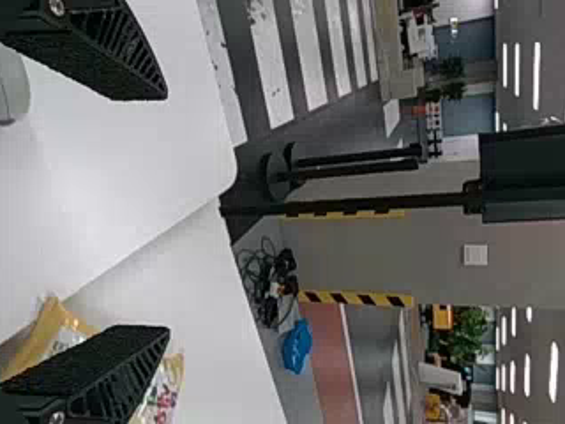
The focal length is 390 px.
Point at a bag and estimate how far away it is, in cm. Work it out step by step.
Position in the image: (299, 340)
Edge pixels: (288, 368), (306, 322)
Size in the image = √((306 − 288)² + (368 − 322)²) = 49 px
True size ≈ 32.9 cm
Distance = focal length × true size / size in the image = 390 × 32.9 / 49 = 261.9 cm
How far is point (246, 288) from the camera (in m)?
2.085
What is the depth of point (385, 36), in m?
6.454
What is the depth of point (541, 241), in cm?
202.9
